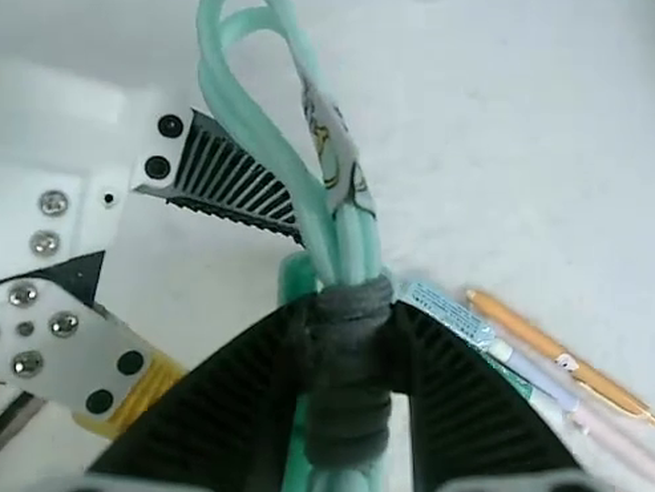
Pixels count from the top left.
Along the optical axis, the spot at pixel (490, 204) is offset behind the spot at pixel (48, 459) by 5.1 centimetres.
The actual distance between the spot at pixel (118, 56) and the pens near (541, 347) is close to 28.3 centimetres.
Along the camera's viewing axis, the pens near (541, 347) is 33.3 centimetres out.
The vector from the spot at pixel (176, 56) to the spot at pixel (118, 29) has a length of 3.3 centimetres.
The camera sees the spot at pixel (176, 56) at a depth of 33.7 centimetres.
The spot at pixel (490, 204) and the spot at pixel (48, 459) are 26.6 centimetres apart.
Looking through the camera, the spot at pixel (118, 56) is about 33.2 centimetres away.
